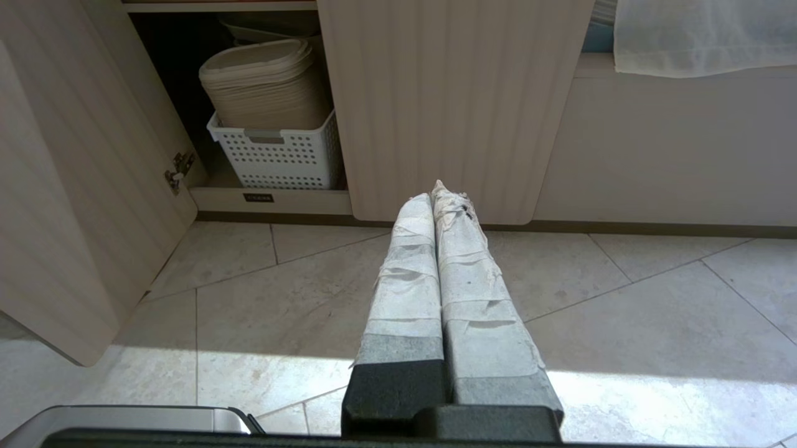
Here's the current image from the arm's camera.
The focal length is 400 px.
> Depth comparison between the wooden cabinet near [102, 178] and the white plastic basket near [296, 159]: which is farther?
The white plastic basket
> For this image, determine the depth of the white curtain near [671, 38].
63.3 cm
